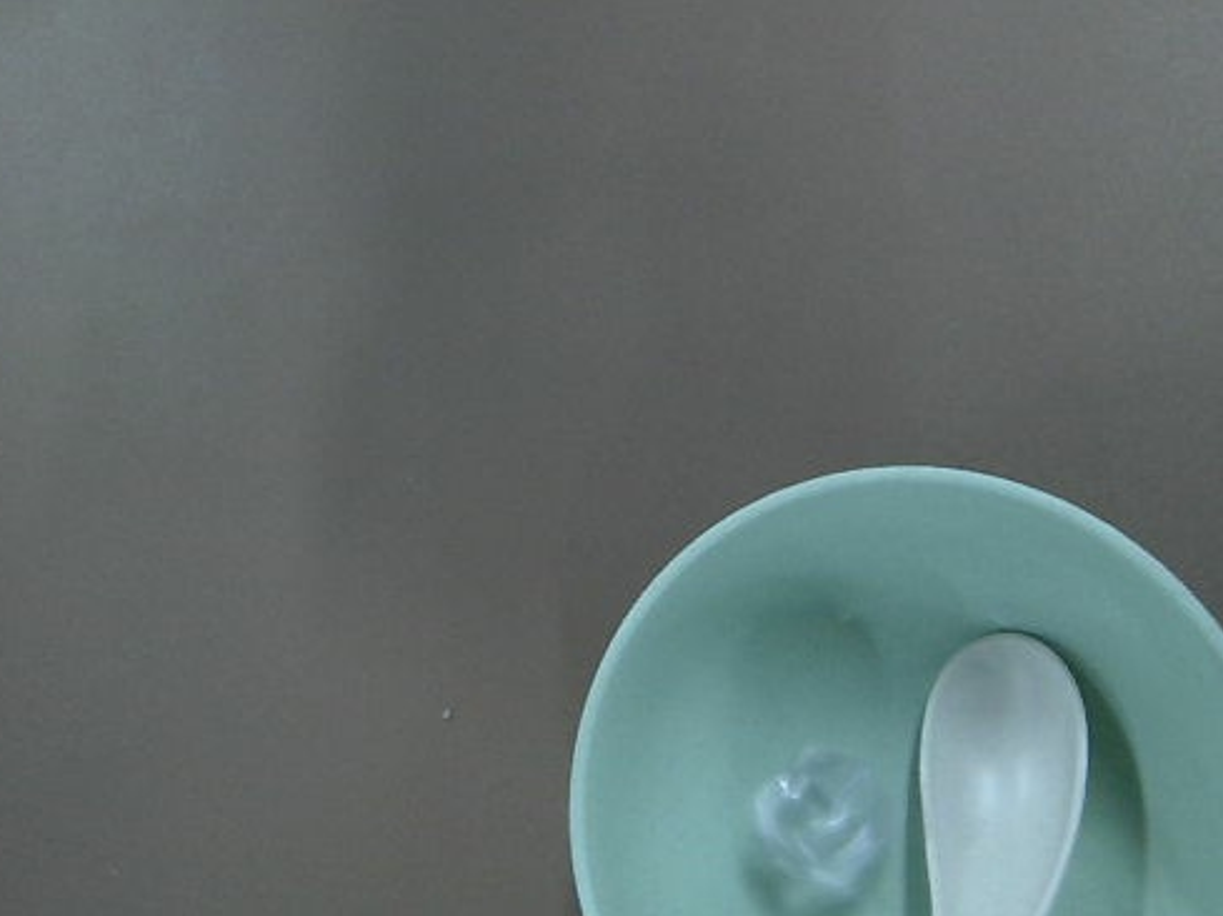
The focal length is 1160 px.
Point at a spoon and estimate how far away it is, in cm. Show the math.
Location: (996, 804)
Edge pixels: (924, 835), (1076, 835)
Span in the image = 1076 - 924 = 152 px
True span ≈ 3.2 cm
Distance from the camera = focal length × true span / span in the image = 1160 × 3.2 / 152 = 24.4 cm
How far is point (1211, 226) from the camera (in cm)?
27.6
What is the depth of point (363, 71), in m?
0.36
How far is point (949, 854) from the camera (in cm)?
24.9
